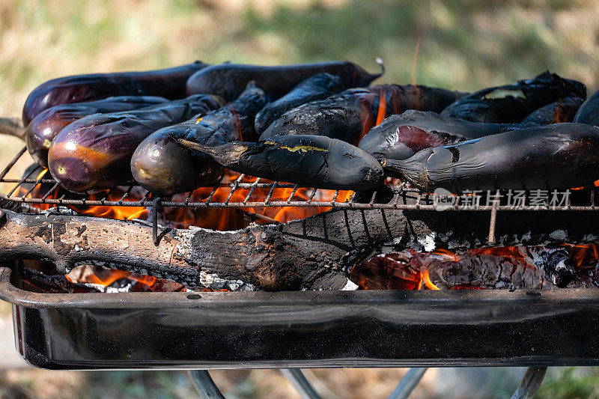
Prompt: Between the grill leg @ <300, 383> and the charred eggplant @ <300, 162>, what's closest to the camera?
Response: The charred eggplant.

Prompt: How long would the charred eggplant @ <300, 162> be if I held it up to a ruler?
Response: 19.0cm.

